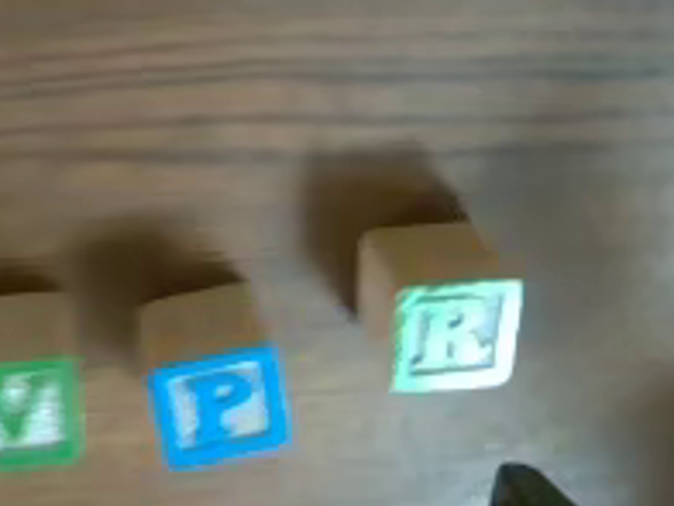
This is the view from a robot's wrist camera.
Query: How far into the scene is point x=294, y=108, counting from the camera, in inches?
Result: Around 10.8 in.
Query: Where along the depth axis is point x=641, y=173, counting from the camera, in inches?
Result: Around 12.2 in.
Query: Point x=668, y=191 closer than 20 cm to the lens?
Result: No.
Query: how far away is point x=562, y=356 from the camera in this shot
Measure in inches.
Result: Around 13.0 in.
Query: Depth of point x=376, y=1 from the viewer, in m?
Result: Around 0.269 m.
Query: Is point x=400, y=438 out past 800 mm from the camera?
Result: No.
